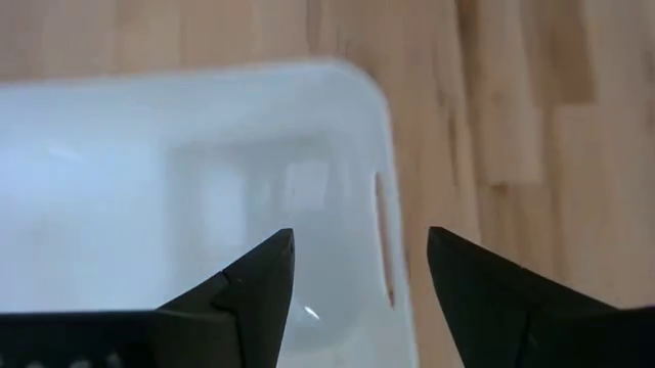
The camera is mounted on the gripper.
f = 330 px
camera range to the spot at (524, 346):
0.06 m.
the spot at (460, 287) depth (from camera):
0.08 m.
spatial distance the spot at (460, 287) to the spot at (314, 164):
0.13 m.
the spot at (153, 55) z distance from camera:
0.21 m.
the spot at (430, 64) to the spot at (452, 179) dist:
0.08 m.
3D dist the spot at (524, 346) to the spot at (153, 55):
0.24 m.
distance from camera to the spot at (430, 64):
0.21 m.
